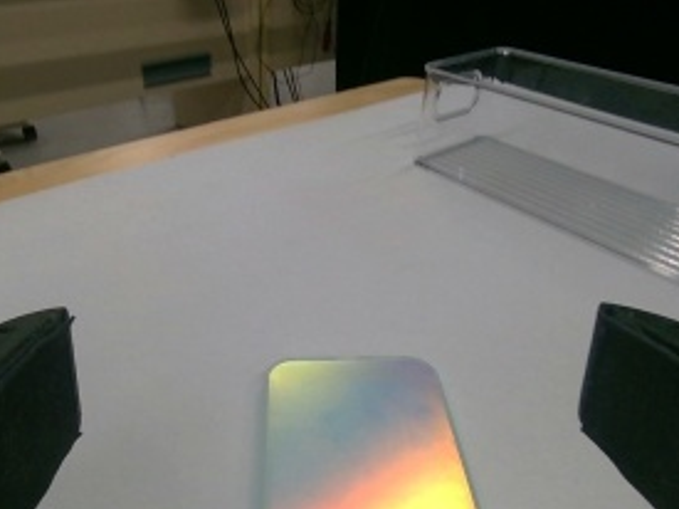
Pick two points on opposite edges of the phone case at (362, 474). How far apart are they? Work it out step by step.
Actual size ≈ 7.4 cm
Endpoints: (265, 474), (465, 474)
Size in the image = 465 − 265 = 200 px
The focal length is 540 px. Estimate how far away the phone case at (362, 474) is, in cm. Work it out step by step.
Depth = focal length × actual size ÷ size in the image = 540 × 7.4 ÷ 200 = 20.0 cm
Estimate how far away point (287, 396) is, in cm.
22.9
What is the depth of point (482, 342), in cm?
25.7
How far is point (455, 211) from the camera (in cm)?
36.0
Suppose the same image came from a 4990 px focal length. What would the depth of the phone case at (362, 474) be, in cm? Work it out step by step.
Depth = focal length × actual size ÷ size in the image = 4990 × 7.4 ÷ 200 = 184.6 cm
